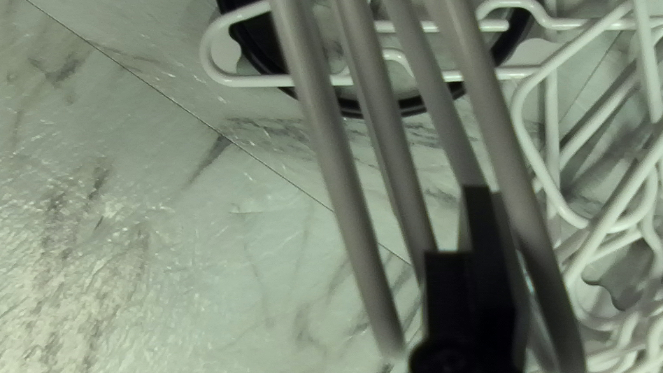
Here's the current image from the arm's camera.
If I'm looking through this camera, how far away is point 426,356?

Approximately 10.7 centimeters.

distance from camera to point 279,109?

It's 37.9 centimeters away.

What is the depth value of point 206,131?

Roughly 38.1 centimeters from the viewpoint.

